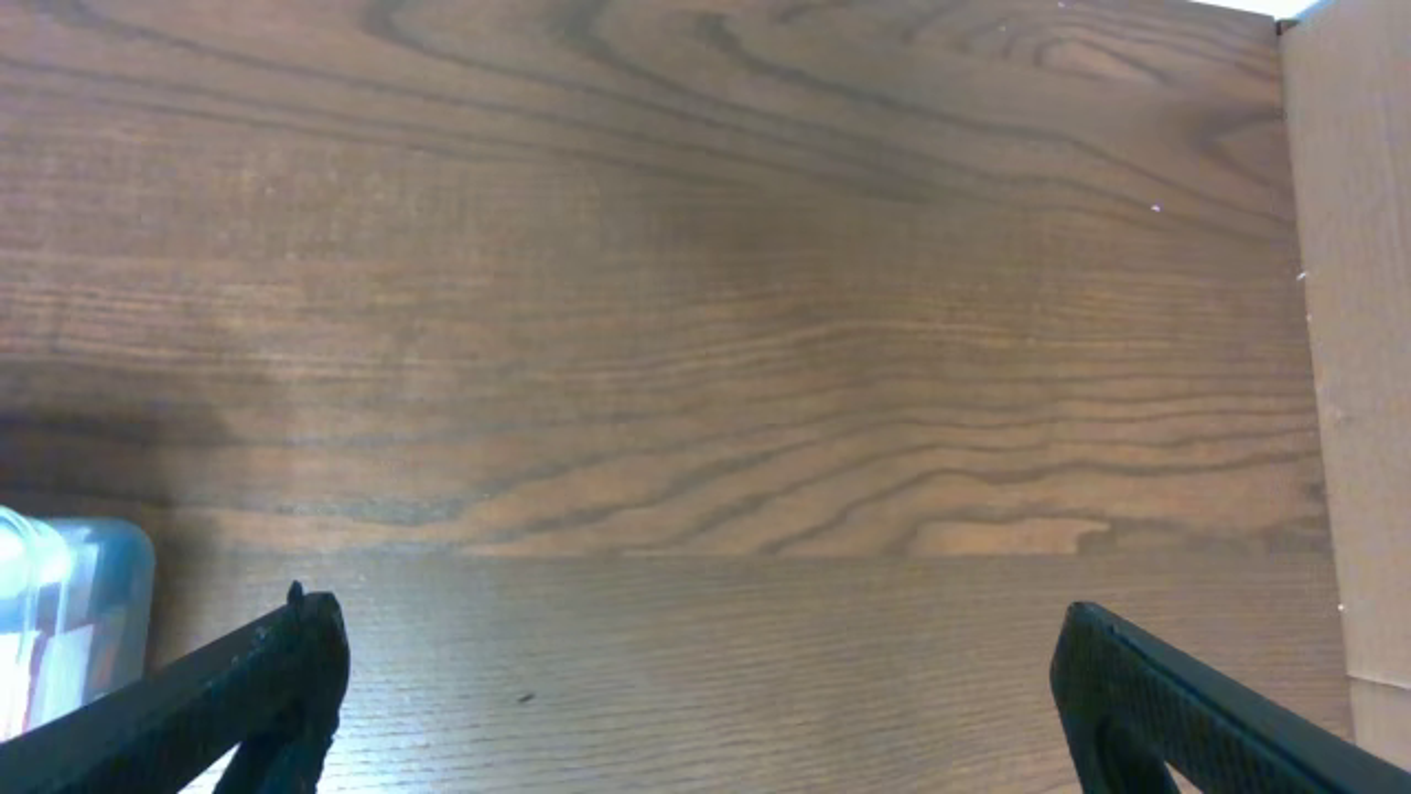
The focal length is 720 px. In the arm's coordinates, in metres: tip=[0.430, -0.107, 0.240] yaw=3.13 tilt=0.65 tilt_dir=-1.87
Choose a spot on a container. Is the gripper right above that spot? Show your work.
Container: at (76, 561)
Where the gripper would land: (588, 565)
Gap right in the picture ≈ -0.179 m
Gap up in the picture ≈ 0.005 m
Picture right, in the arm's axes = (cos(yaw), sin(yaw)) = (cos(3.13), sin(3.13)) = (-1.000, 0.012)
Picture up, in the arm's axes = (-sin(yaw), cos(yaw)) = (-0.012, -1.000)
Move = gap right × picture right + gap up × picture up = -0.179 × (-1.000, 0.012) + 0.005 × (-0.012, -1.000) = (0.179, -0.007) m
New position = tip + move = (0.430, -0.107) + (0.179, -0.007) = (0.609, -0.114) m
Distance to move = √(0.179² + (-0.007)²) = 0.179 m
Lined up (within 0.02 m)? 0.179 ≥ 0.02, so no
